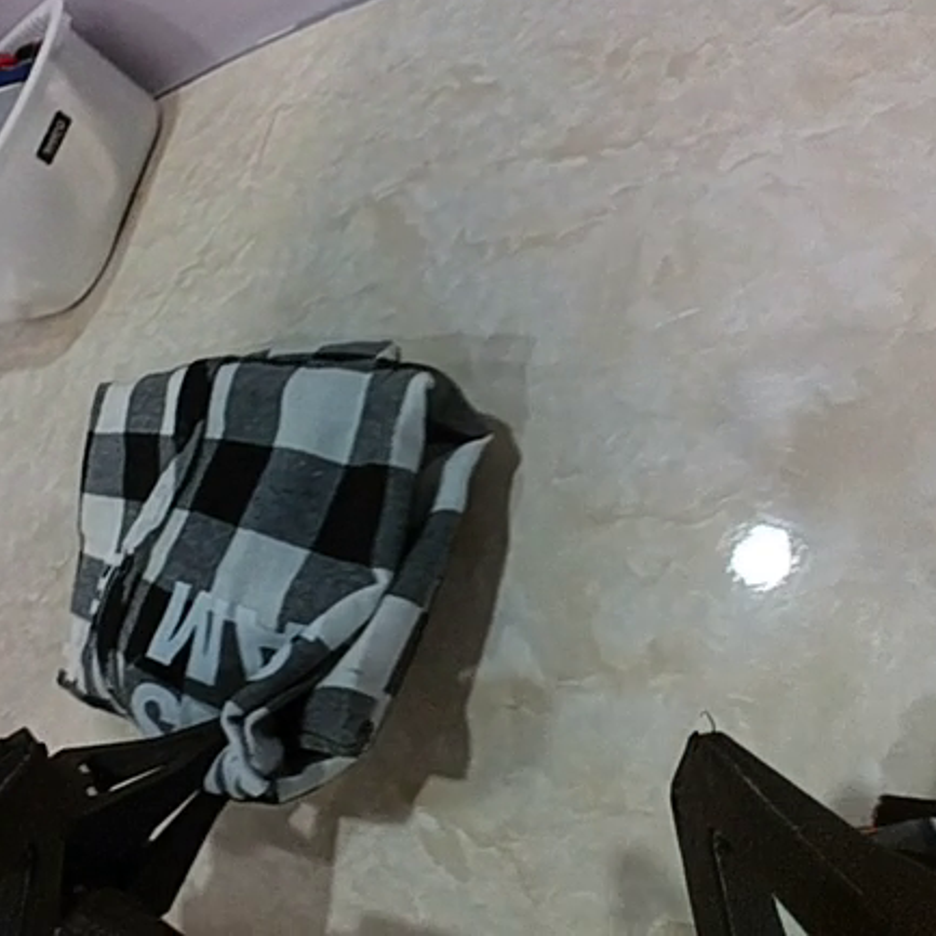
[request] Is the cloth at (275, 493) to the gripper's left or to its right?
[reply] left
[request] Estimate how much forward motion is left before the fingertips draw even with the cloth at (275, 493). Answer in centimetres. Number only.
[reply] 19.7
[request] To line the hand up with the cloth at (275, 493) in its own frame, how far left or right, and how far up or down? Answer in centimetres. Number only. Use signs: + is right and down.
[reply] -3.6, 6.8
